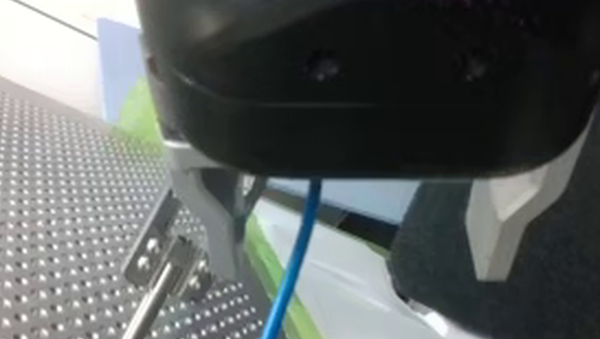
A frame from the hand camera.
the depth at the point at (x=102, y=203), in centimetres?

58.0

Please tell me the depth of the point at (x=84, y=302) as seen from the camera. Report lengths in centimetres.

41.0

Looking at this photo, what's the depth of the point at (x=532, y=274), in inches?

33.5

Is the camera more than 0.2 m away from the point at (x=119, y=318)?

yes

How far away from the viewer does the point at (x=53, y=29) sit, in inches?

44.7

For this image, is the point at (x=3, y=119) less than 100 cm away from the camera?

yes

